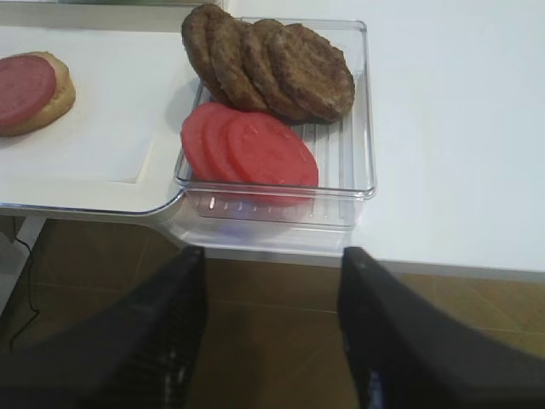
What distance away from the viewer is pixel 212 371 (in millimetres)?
1038

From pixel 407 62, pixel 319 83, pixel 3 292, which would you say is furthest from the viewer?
pixel 3 292

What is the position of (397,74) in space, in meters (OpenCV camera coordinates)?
(0.117, -0.112, 0.401)

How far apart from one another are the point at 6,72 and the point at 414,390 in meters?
0.42

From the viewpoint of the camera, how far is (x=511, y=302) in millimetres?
1116

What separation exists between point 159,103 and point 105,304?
2.938 feet

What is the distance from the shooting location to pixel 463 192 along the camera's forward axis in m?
0.32

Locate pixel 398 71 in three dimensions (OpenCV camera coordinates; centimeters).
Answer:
(12.0, -11.7, 40.4)

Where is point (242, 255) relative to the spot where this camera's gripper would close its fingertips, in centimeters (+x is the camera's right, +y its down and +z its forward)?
(-2.3, 2.1, 18.0)

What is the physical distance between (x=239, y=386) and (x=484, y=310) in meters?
0.66

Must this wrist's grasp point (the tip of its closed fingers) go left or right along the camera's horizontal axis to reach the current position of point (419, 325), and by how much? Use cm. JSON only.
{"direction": "right", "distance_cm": 2.6}

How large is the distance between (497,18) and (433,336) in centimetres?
48.5

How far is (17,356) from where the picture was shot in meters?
0.06

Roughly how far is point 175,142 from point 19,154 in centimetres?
12.9

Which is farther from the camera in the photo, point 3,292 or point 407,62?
point 3,292

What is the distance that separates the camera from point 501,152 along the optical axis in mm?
344

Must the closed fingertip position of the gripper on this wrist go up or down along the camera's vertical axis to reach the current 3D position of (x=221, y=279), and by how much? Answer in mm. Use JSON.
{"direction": "down", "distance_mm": 225}

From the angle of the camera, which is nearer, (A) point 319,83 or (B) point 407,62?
(A) point 319,83

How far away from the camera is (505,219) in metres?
0.31

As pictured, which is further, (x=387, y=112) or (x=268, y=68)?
(x=387, y=112)

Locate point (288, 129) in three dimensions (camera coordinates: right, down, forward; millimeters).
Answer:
(11, -49, 333)

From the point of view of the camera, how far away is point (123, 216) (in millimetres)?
291

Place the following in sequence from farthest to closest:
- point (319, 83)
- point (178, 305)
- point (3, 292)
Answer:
point (3, 292)
point (319, 83)
point (178, 305)

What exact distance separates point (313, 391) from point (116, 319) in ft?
3.42

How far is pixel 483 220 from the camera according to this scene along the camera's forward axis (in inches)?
12.09

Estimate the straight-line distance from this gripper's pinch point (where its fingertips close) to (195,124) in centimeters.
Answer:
19.0

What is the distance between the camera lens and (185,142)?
0.916ft
